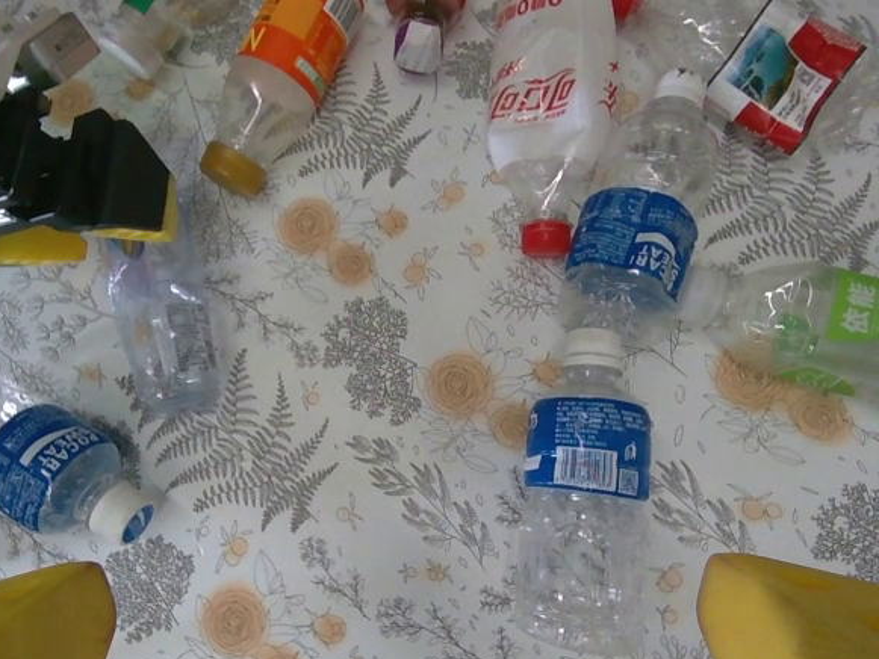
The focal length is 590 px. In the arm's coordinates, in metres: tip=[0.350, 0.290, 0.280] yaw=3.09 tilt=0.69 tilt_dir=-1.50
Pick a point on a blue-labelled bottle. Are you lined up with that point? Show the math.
Blue-labelled bottle: at (586, 454)
Spot straight below the gripper: (446, 531)
Gap right in the image ~ 0.070 m
Gap up in the image ~ 0.038 m
Image right, in the arm's axes = (cos(yaw), sin(yaw)) = (cos(3.09), sin(3.09)) = (-0.999, 0.052)
Image up, in the arm's axes = (-sin(yaw), cos(yaw)) = (-0.052, -0.999)
Move = gap right * image right + gap up * image up = 0.070 * (-0.999, 0.052) + 0.038 * (-0.052, -0.999) = (-0.072, -0.034) m
New position = tip + move = (0.350, 0.290) + (-0.072, -0.034) = (0.278, 0.256) m
Distance to move = sqrt((-0.072)**2 + (-0.034)**2) = 0.080 m
Lined up (within 0.02 m)? 0.080 >= 0.02, so no
